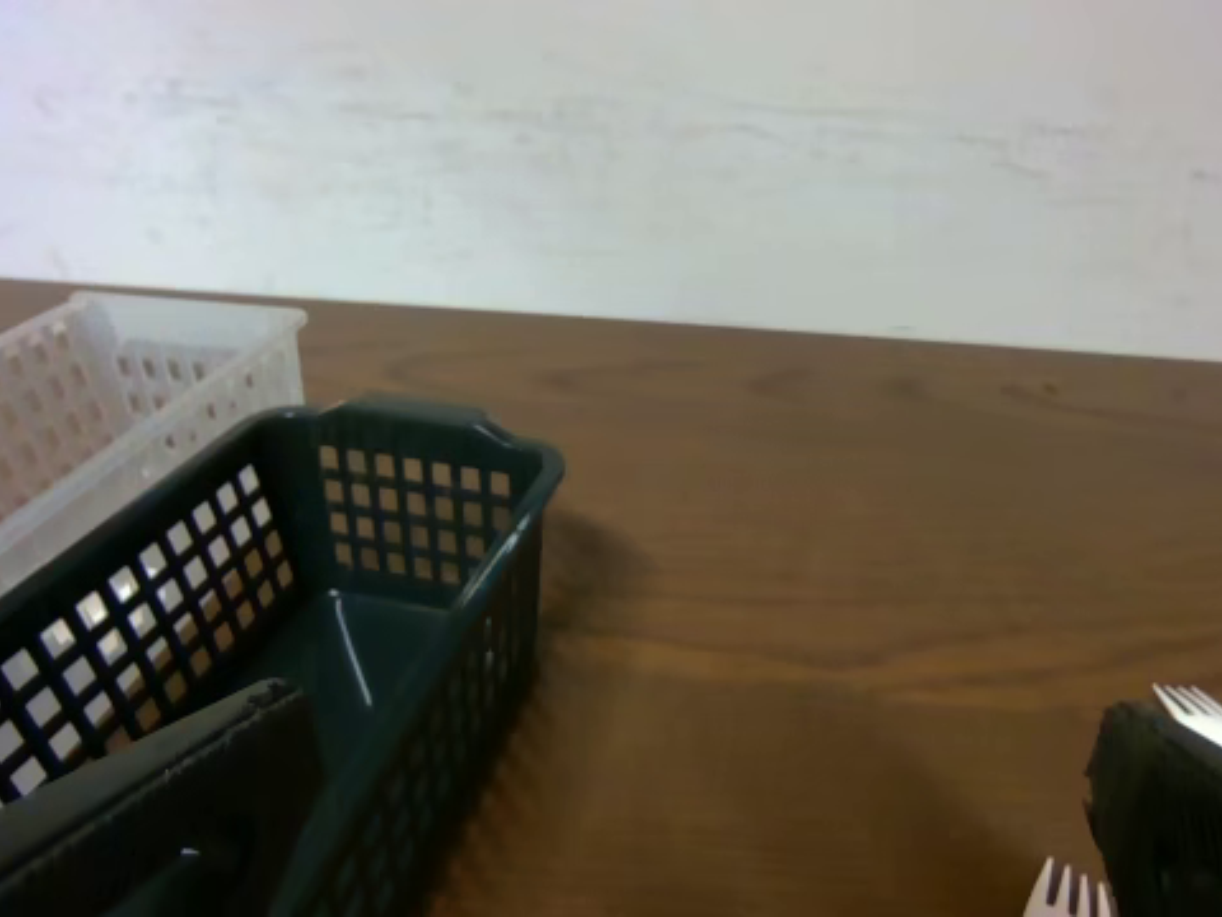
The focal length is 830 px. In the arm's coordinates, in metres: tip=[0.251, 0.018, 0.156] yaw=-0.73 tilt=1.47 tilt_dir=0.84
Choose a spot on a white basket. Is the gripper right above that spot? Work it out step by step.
White basket: pixel (47, 421)
Spot straight below the gripper: below the picture
Error right in the picture ≈ -0.308 m
Error up in the picture ≈ 0.272 m
Picture right, in the arm's axes = (cos(yaw), sin(yaw)) = (cos(-0.73), sin(-0.73)) = (0.745, -0.667)
Picture up, in the arm's axes = (-sin(yaw), cos(yaw)) = (0.667, 0.745)
Move = error right × picture right + error up × picture up = -0.308 × (0.745, -0.667) + 0.272 × (0.667, 0.745) = (-0.048, 0.408) m
New position = tip + move = (0.251, 0.018) + (-0.048, 0.408) = (0.203, 0.426) m
Distance to move = √((-0.048)² + 0.408²) = 0.411 m
Lined up (within 0.02 m)? 0.411 ≥ 0.02, so no
